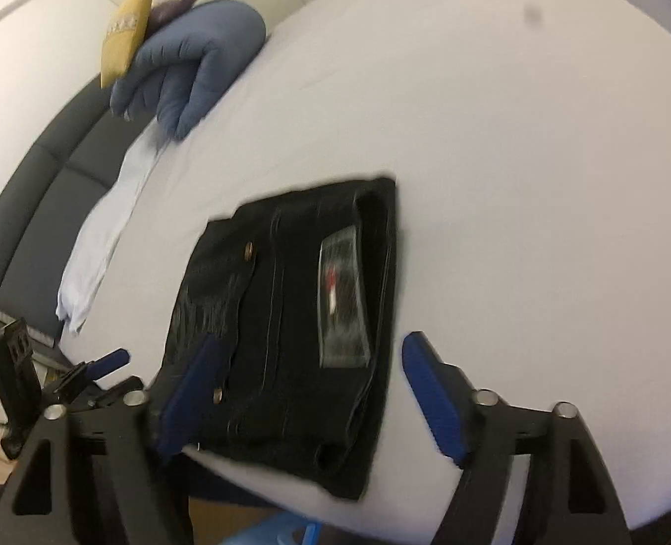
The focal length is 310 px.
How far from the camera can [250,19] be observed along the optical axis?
1131 mm

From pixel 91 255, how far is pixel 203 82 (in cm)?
92.1

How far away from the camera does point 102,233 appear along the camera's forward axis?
1.156 metres

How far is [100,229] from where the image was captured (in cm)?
117.3

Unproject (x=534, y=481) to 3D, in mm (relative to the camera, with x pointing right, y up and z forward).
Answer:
(58, -59, 58)

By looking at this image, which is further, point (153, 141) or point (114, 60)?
point (153, 141)

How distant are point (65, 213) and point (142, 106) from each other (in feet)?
2.853

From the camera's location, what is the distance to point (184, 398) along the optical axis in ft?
0.243

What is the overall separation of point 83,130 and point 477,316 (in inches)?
92.05

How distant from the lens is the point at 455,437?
6.8cm

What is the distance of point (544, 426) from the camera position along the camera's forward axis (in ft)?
0.212

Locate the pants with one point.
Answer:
(287, 283)

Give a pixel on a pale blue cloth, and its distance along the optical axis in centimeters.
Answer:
(103, 233), 115.5 centimeters

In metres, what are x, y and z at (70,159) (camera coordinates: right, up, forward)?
(-1.688, 0.732, 1.315)

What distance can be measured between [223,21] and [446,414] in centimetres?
149.2

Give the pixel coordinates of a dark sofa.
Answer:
(35, 204)

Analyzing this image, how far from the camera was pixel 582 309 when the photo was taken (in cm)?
12.7

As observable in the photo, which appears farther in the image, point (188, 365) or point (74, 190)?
point (74, 190)

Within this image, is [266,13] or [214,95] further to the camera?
[266,13]

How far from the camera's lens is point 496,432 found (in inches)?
2.47
